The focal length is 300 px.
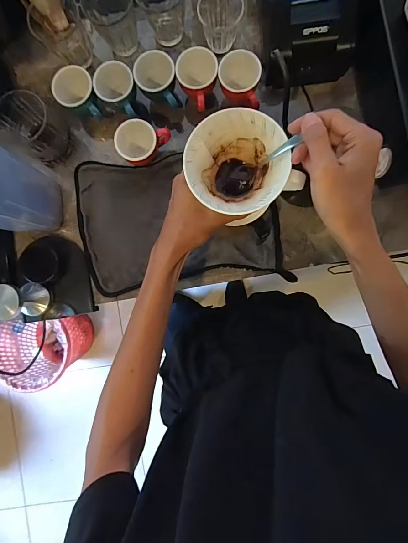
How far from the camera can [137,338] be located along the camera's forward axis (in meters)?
0.350

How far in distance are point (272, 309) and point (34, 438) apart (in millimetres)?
1648

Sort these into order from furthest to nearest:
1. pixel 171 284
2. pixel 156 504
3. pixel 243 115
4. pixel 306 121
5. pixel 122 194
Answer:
pixel 122 194, pixel 171 284, pixel 243 115, pixel 306 121, pixel 156 504

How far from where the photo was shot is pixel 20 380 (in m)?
1.190

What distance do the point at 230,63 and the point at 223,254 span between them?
29.5 centimetres

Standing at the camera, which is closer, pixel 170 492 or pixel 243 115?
pixel 170 492

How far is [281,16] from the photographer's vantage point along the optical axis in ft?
1.414

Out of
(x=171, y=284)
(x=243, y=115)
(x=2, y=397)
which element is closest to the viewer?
(x=243, y=115)

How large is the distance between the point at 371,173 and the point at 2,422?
189.9 cm

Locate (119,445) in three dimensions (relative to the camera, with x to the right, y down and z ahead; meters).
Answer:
(-0.090, 0.185, 0.321)

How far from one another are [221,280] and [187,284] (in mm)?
57

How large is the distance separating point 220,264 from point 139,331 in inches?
7.93

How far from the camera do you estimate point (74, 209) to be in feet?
1.707

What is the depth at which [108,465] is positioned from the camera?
1.016ft

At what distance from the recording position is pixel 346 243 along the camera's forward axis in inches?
11.61

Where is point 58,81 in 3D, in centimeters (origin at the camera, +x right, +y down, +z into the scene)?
(-22.9, -30.0, 47.5)

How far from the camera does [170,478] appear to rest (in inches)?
10.85

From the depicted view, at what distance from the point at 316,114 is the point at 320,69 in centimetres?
26.8

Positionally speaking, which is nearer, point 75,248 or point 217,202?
point 217,202

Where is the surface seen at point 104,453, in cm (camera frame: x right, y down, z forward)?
(-10.5, 19.2, 31.6)

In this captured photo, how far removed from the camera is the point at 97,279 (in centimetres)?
51.5

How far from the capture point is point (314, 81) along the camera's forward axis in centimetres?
49.3

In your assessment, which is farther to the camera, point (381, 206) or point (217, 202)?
point (381, 206)
